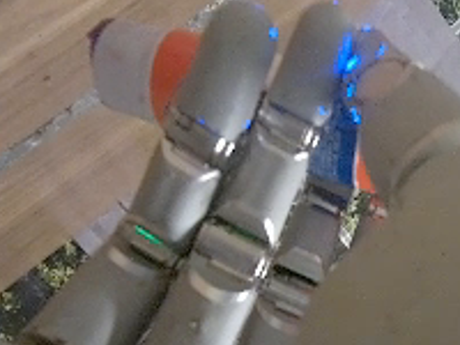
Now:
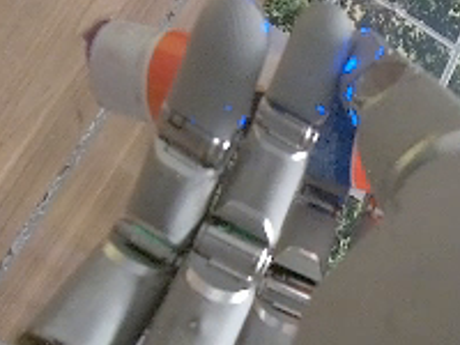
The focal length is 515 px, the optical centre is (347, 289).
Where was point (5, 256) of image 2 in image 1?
[61, 112]
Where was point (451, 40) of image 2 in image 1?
out of view
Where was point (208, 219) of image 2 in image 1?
moved
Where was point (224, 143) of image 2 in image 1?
moved
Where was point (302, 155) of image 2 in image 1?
moved
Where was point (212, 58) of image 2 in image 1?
moved
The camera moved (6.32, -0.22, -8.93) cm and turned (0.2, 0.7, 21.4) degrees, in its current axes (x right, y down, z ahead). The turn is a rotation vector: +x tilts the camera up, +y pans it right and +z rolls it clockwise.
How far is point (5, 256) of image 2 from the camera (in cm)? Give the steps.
Match in image 1: (61, 112)
Lens distortion: small, but non-square pixels can throw off triangulation
Depth by eye ~ 34.9 cm
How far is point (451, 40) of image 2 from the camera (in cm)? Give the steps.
Match in image 1: out of view, so can't triangulate
Depth by eye ~ 78.2 cm
